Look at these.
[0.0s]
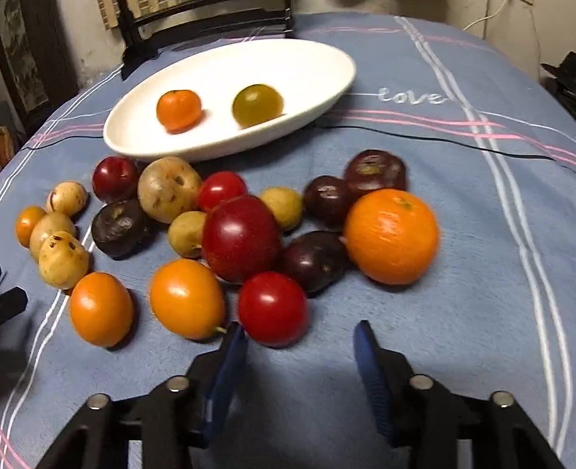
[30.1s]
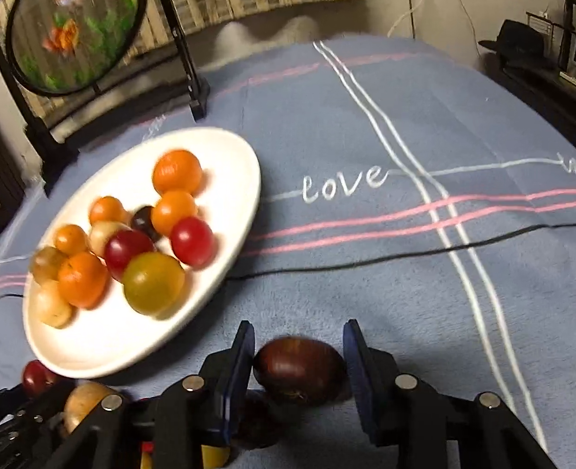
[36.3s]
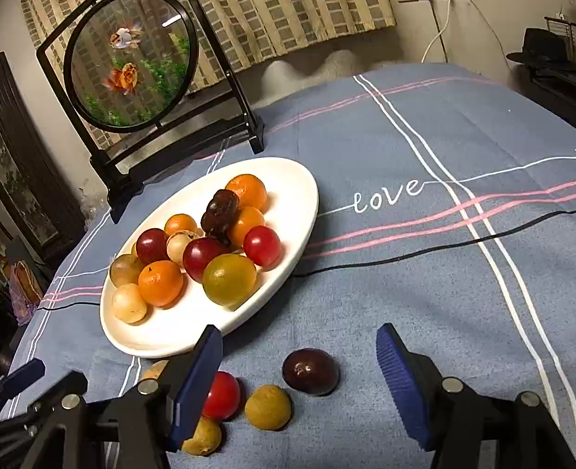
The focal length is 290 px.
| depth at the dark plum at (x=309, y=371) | 13.6cm |
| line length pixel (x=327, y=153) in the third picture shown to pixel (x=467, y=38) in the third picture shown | 104.1cm |
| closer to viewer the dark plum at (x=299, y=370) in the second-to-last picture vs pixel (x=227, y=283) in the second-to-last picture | the dark plum at (x=299, y=370) in the second-to-last picture |
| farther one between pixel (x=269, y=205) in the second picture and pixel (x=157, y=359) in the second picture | pixel (x=269, y=205) in the second picture |
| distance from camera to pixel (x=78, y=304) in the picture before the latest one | 17.7cm |
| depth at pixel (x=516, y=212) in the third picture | 16.1cm |
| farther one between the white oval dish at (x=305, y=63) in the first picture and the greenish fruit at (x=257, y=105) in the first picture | the white oval dish |
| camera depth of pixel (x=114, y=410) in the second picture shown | 6.0cm |
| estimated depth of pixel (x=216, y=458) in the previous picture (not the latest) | 10.0cm |
